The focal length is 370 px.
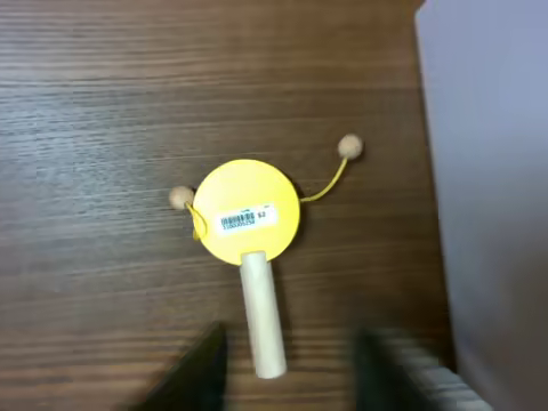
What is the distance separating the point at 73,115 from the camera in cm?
18.3

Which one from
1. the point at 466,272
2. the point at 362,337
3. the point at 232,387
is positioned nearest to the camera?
the point at 362,337

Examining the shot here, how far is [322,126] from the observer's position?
0.186 m

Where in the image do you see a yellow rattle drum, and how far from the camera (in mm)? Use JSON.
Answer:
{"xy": [250, 224], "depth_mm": 174}

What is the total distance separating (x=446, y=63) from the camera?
16.1cm

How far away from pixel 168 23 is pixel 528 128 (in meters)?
0.163

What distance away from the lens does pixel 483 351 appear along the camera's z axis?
158 mm

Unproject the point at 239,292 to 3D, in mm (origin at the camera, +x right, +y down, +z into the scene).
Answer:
(-17, 43, 185)

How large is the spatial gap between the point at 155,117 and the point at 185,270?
0.250ft

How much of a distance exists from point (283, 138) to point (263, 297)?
0.077 m

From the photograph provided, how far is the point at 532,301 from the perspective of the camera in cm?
12.2

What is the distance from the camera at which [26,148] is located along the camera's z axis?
18.2 cm

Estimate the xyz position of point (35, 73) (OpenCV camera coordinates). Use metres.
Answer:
(-0.114, -0.063, 0.182)

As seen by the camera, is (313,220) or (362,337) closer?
(362,337)

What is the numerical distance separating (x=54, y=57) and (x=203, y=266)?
12.4cm

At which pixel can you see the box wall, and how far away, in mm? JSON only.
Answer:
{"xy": [498, 195], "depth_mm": 135}

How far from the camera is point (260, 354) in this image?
0.169 meters

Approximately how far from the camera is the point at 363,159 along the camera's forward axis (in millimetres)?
186

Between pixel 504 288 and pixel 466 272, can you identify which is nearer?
pixel 504 288
